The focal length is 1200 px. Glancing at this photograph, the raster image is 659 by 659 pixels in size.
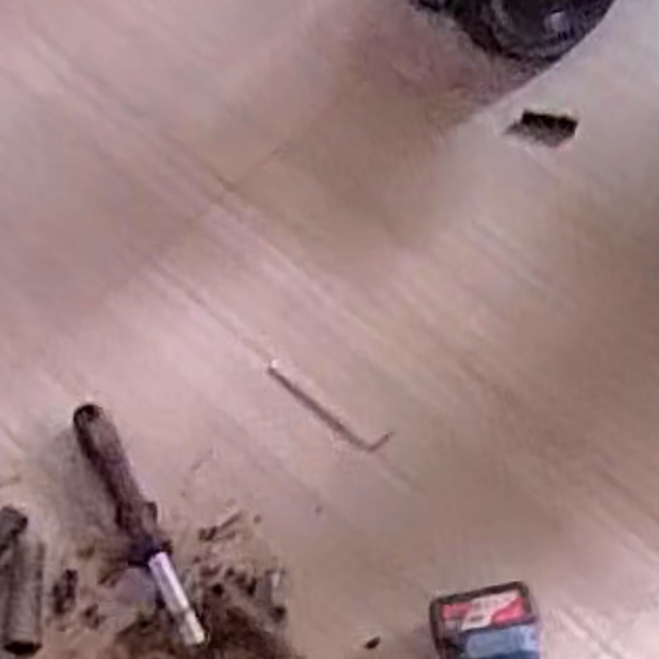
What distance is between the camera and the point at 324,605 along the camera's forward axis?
130.5 cm

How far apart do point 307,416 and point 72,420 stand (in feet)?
0.91

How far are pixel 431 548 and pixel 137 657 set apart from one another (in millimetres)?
342

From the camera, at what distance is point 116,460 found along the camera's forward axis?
4.617ft

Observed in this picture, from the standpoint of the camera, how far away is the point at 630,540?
4.260 ft

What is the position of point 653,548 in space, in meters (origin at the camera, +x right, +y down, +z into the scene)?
(0.359, 0.242, 1.290)

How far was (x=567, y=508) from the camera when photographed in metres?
1.33

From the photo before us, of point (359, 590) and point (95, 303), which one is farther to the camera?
point (95, 303)

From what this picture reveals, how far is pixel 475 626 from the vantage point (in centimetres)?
119.4

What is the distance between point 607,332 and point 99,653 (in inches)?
27.67

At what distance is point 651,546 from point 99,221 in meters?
0.86

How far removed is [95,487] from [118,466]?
0.04m

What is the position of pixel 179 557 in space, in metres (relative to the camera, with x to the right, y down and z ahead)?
(-0.167, 0.255, 1.341)

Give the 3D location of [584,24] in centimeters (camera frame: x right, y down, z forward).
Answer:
(34.2, -40.5, 163.4)

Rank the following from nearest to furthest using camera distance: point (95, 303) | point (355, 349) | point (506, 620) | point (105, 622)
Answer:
point (506, 620) → point (105, 622) → point (355, 349) → point (95, 303)

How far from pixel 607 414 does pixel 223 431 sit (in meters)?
0.45

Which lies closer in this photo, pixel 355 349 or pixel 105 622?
pixel 105 622

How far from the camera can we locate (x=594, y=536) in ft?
4.29

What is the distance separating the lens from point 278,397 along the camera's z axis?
4.735 ft

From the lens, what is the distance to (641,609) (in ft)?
4.08

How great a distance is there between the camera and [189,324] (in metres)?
1.54

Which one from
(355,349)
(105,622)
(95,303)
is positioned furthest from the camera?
(95,303)
